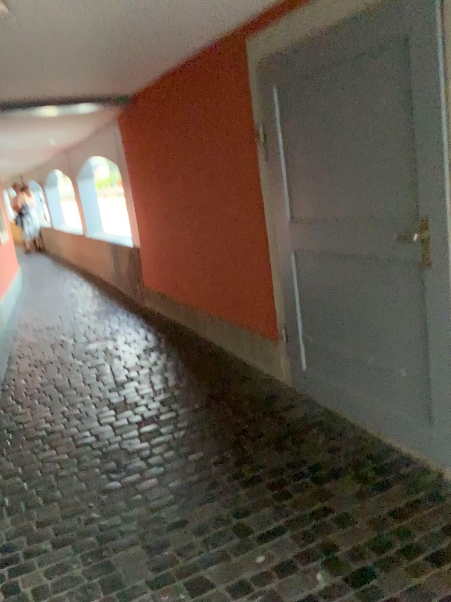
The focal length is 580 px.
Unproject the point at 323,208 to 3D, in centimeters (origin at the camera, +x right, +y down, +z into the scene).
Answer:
(49, -46, 283)

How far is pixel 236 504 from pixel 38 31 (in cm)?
235

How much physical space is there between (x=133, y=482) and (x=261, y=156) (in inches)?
73.7

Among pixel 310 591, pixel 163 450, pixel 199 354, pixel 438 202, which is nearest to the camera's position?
pixel 310 591

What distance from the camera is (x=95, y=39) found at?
2994 mm

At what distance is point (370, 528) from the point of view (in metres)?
2.16

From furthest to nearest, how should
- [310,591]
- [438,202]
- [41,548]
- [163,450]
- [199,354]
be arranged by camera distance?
1. [199,354]
2. [163,450]
3. [41,548]
4. [438,202]
5. [310,591]

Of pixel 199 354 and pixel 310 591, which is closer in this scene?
pixel 310 591

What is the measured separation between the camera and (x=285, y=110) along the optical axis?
2.96 metres

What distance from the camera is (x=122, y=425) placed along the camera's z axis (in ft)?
10.9

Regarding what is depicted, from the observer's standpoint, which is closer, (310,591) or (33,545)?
(310,591)

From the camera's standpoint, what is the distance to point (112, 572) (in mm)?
2093

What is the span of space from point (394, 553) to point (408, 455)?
651 millimetres

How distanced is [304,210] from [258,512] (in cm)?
150

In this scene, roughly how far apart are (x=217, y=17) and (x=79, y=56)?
0.90 metres

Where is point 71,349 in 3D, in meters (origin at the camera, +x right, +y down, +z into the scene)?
(-1.29, 0.40, 4.83)

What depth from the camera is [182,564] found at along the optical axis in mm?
2091

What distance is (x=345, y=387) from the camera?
297 centimetres

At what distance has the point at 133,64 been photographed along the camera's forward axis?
3.73 meters

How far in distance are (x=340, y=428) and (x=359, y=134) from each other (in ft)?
4.81

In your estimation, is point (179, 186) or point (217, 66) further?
point (179, 186)

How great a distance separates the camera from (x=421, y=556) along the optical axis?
198 cm

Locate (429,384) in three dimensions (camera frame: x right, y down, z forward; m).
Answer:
(0.85, 0.35, 2.38)
